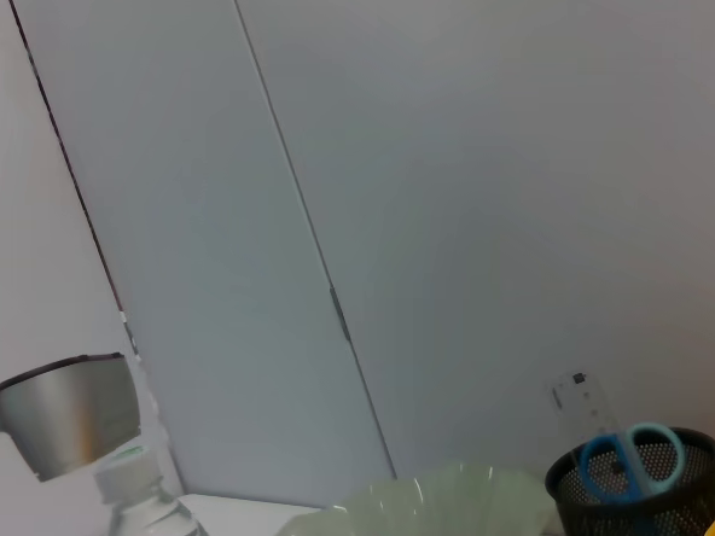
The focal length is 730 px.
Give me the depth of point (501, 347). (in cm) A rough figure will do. 51 cm.
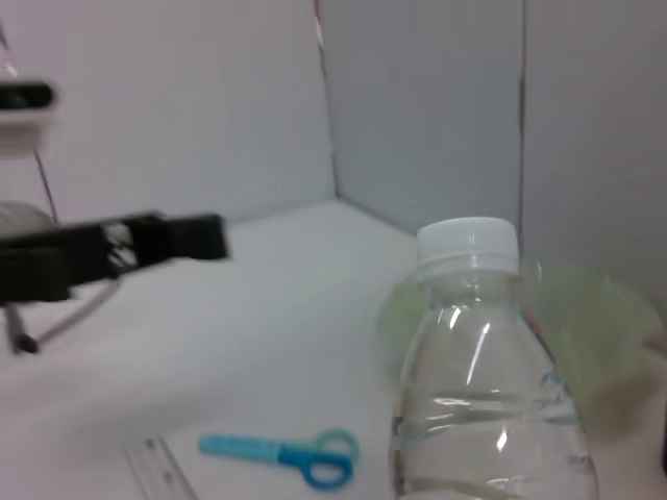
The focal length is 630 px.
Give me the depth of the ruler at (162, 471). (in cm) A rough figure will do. 47 cm.
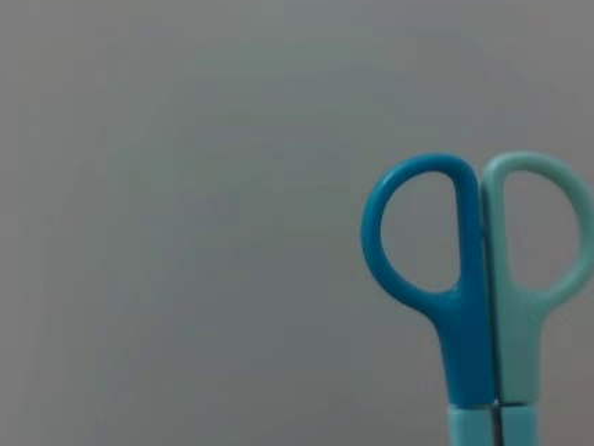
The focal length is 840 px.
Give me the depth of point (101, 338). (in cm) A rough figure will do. 38 cm.
